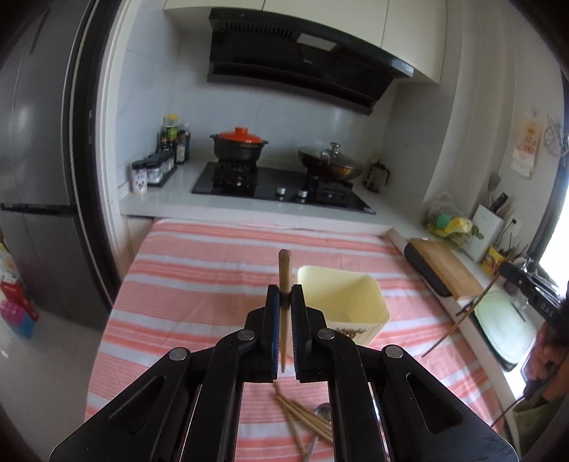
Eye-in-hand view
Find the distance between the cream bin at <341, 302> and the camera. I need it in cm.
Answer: Depth: 42.5 cm.
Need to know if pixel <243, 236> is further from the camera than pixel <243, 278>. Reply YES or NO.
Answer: YES
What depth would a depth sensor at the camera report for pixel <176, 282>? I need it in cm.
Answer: I'd say 44.3 cm.
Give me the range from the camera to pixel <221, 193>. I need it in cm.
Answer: I'd say 75.1 cm.
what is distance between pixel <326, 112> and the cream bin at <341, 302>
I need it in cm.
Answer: It's about 106.3 cm.
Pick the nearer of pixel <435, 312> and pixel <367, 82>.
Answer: Pixel <435, 312>, by the look of it.
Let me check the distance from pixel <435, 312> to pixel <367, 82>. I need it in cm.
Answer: Around 105.7 cm.
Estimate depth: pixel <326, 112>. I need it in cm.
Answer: Estimated at 108.1 cm.
